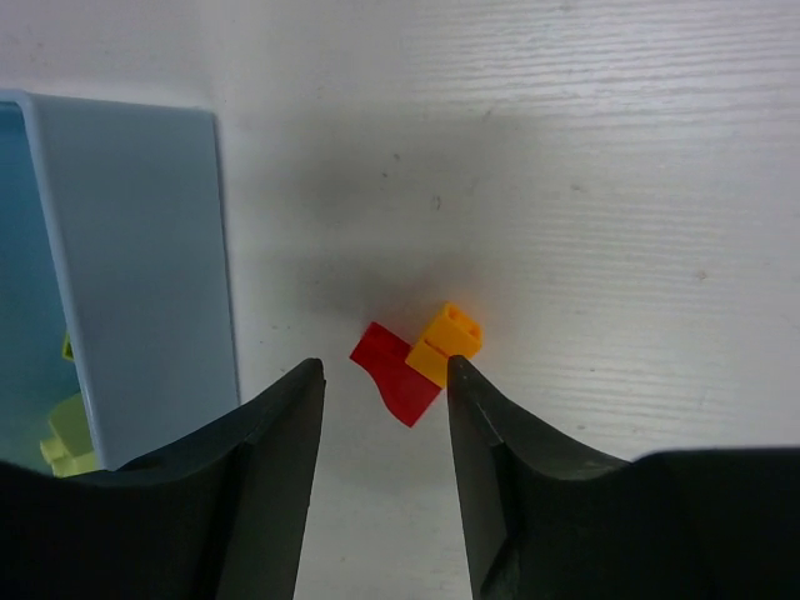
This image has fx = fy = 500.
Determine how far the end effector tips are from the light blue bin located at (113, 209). 3 inches.
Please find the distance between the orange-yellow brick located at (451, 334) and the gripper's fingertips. 1 inch.
